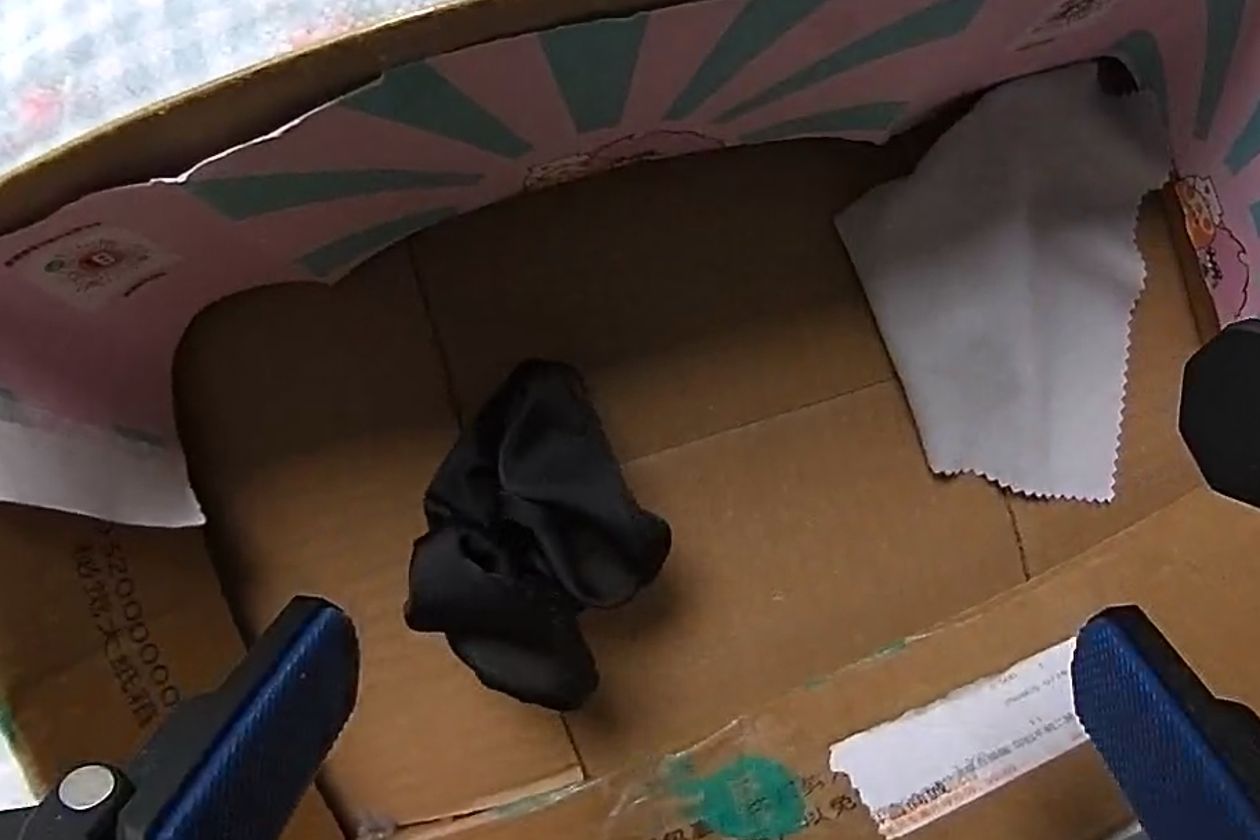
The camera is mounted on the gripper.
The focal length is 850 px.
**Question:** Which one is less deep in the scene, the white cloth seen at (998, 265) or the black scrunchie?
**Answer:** the black scrunchie

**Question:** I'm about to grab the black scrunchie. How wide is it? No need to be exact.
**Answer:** about 49 millimeters

